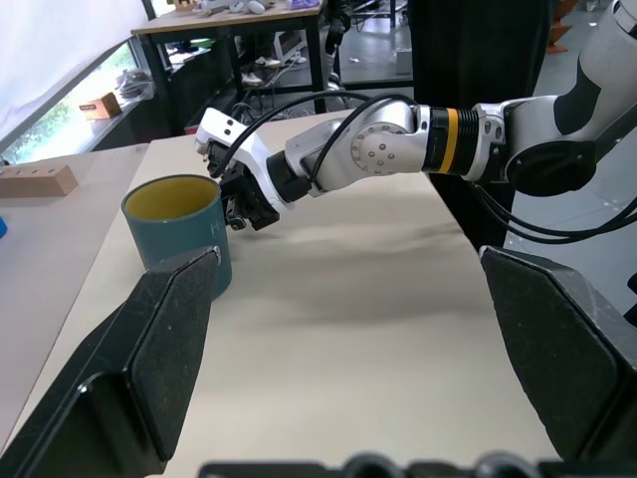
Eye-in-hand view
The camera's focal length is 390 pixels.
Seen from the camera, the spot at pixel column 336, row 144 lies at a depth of 0.349 metres.
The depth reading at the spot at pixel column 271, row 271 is 0.392 metres.
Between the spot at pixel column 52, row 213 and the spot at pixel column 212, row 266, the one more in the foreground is the spot at pixel column 212, row 266.
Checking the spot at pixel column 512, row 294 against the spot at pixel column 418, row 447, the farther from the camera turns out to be the spot at pixel column 418, row 447.
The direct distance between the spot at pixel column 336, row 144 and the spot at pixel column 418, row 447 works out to 0.246 metres.
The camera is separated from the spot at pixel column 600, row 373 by 0.062 metres.
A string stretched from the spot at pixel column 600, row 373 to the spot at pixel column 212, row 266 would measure 0.082 metres.
